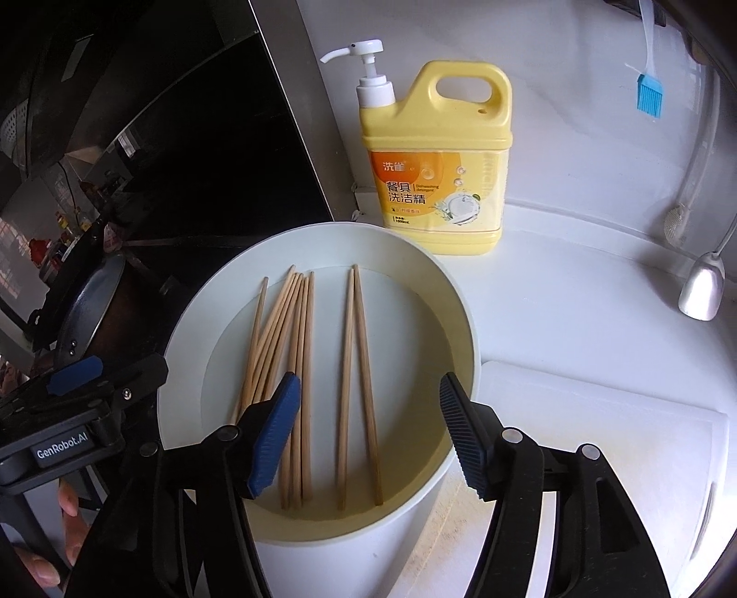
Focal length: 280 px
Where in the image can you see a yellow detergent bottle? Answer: [438, 157]
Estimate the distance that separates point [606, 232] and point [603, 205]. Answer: approx. 0.037 m
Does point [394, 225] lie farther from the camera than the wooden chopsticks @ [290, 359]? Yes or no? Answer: yes
